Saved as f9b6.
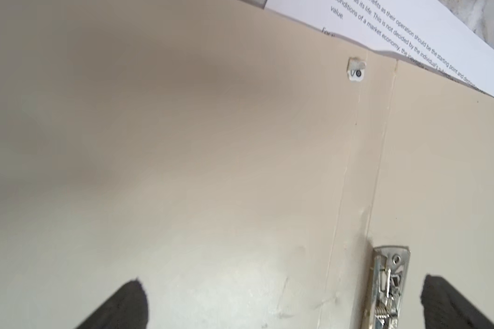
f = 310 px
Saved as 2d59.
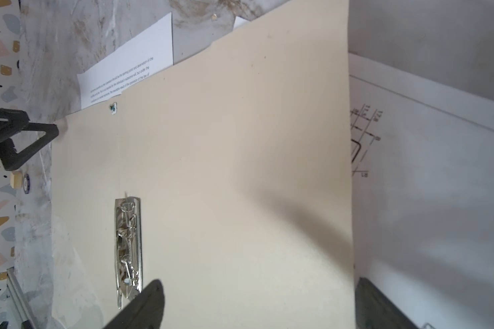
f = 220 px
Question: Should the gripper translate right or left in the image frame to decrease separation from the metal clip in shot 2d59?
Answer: left

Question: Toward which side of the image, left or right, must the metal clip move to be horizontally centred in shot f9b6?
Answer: left

